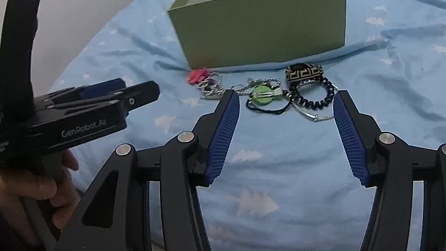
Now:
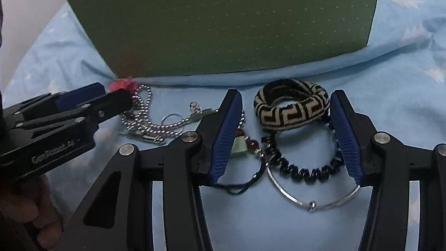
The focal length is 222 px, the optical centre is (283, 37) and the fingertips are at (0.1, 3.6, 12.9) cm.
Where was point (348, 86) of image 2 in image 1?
[334, 67]
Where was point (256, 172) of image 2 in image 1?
[286, 104]
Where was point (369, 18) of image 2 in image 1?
[342, 30]
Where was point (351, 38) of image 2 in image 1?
[332, 41]
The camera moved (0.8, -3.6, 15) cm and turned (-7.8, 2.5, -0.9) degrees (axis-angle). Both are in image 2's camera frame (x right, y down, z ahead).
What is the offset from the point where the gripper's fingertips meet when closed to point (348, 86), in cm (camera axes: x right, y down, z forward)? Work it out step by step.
In image 1: (334, 67)
Lens distortion: small
With the camera's turn undone = (334, 67) rotated by (7.8, -2.5, 0.9) degrees = (323, 37)
Shift in y = 37 - 86 = -49 px
Pixels from centre = 37 - 37 = 0 px
Depth = (focal length · move down - pixels from centre · move ahead) / shift = (222 · (-3.6) - 0 · 15) / (-49) = (-799.2 - 0) / (-49) = -799.2 / (-49) = 16.3 cm
Right of the camera ≈ 5.0 cm
Down from the camera ≈ 3.8 cm
Offset = (right, down, depth) - fingertips = (5.0, 3.8, 16.3) - (0.1, 3.6, 12.9) = (4.9, 0.2, 3.4) cm
Would the fingertips close on that exact spot? no
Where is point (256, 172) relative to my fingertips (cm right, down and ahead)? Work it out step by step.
In image 1: (286, 104)
Lens distortion: too large to triangulate
Depth by eye ≈ 11.5 cm
Right of the camera ≈ -1.6 cm
Down from the camera ≈ 8.1 cm
Offset = (right, down, depth) - fingertips = (-1.6, 8.1, 11.5) - (0.1, 3.6, 12.9) = (-1.7, 4.5, -1.4) cm
Would the fingertips close on that exact spot? no
